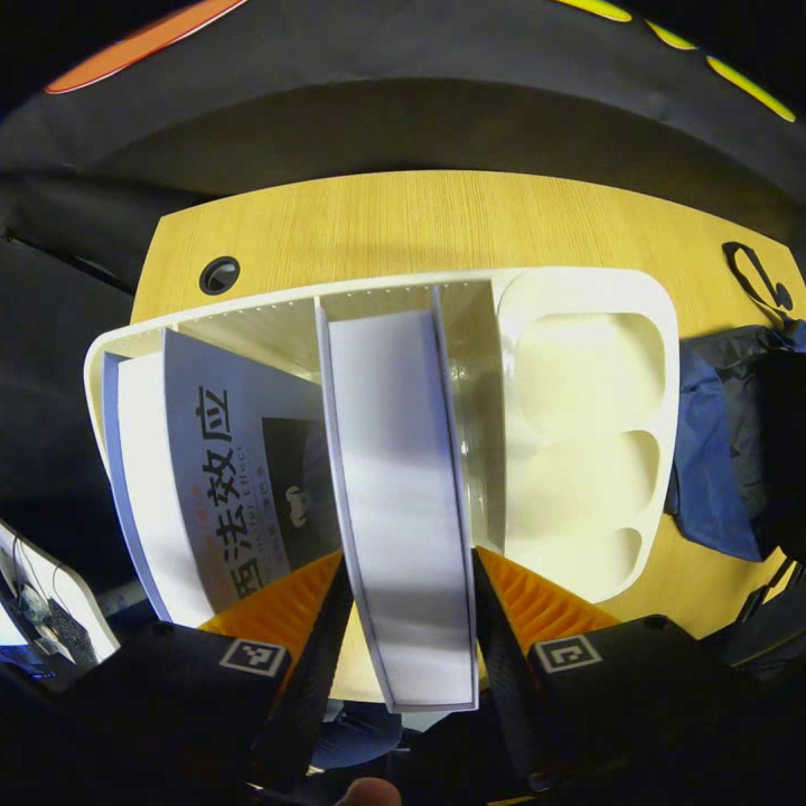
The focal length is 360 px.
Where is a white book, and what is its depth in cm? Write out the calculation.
Pixel: (384, 350)
Edge pixels: (337, 514), (463, 498)
Size in the image = sqrt((463 - 337)^2 + (514 - 498)^2) = 127 px
Actual size ≈ 3.9 cm
Depth = focal length * actual size / size in the image = 360 * 3.9 / 127 = 11.1 cm
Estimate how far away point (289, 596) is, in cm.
9.9
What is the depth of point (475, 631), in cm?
9.8
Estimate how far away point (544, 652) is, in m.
0.060
